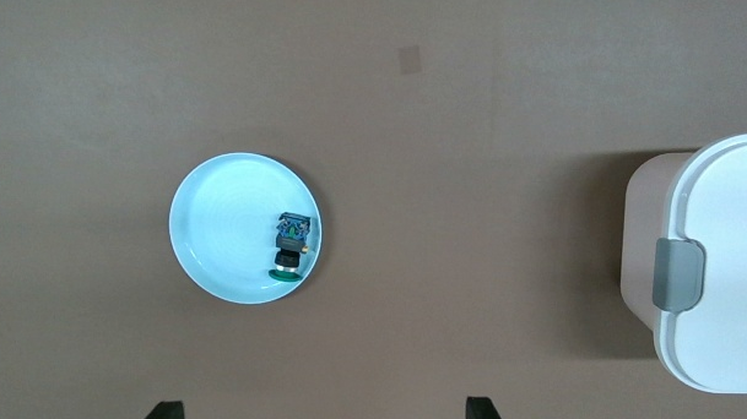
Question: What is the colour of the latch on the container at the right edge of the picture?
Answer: Grey

Question: Figure out the distance from the fingertips to the box at pixel (709, 283). In m, please. Use a full sentence.
Answer: From the fingertips, the distance to the box at pixel (709, 283) comes to 0.401 m.

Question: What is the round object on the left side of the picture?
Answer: A plate

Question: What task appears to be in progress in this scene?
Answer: The gripper appears to be about to move the small item on the plate, possibly to the container.

